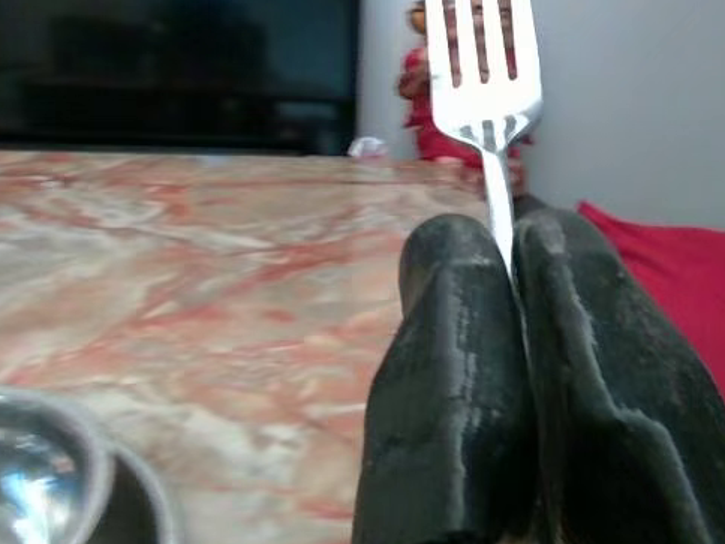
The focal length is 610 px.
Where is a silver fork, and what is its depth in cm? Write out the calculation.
Position in the image: (486, 114)
Edges: (431, 104), (541, 96)
Apparent size = √((541 − 431)² + (104 − 96)²) = 110 px
Real size ≈ 2.2 cm
Distance = focal length × real size / apparent size = 610 × 2.2 / 110 = 12.2 cm
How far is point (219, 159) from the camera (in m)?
0.87
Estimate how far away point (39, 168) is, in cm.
75.6
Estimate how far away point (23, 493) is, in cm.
22.4
